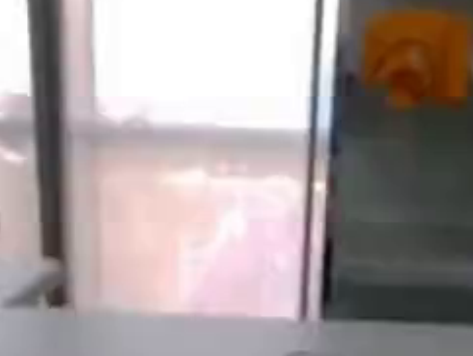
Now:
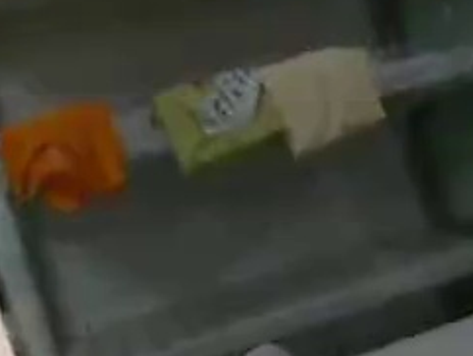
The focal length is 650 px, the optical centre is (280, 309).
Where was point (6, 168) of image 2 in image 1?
[364, 50]
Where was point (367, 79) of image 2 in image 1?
out of view
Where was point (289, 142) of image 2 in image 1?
out of view
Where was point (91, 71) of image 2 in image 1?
out of view
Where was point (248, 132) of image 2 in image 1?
out of view
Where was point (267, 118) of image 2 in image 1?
out of view
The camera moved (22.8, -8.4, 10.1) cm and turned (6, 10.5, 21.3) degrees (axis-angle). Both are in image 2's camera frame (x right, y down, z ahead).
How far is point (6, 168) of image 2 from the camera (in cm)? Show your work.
Match in image 1: (364, 50)
Lens distortion: small
With the camera's turn undone = (364, 50) rotated by (-6, -10.5, -21.3) degrees = (162, 133)
Disparity in x = 162 - 6 = 156 px
Pixels from centre = 162 - 280 = -118 px
Depth = (focal length × move right - pixels from centre × move ahead) / disparity = (650 × 22.8 - (-118) × 10.1) / 156 = (14820 - (-1191.8)) / 156 = 16011.8 / 156 = 102.6 cm
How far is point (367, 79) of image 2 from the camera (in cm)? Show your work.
Match in image 1: out of view, so can't triangulate
Depth by eye ≈ 114.3 cm
